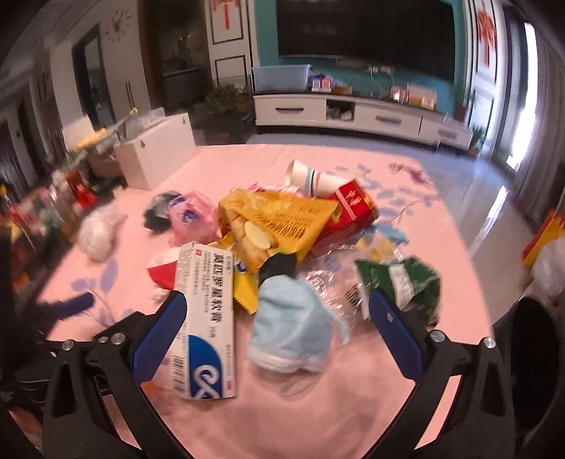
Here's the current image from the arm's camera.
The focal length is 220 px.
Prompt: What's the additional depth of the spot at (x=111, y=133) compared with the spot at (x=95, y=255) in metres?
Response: Around 0.22 m.

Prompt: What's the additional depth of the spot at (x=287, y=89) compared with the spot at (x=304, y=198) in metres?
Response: Around 1.42 m.

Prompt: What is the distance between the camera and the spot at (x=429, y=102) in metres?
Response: Around 1.49 m.

